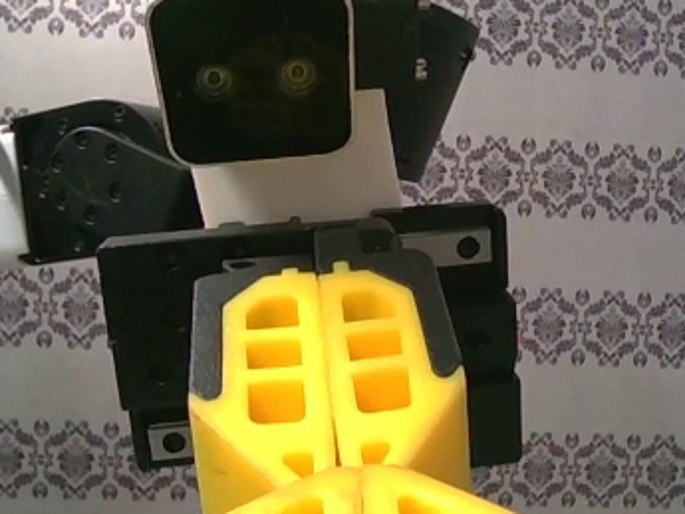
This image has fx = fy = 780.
Q: Where along the depth axis is point (608, 304), counting from the camera? Tell me briefly.
A: Roughly 721 millimeters.
Q: Point (616, 2) — depth? Tell me briefly.
A: About 690 millimeters.
Q: If you measured straight from point (352, 86) to point (388, 461) with a ruler, what would you get? Tell me briefly.
A: Estimated: 86 millimeters.
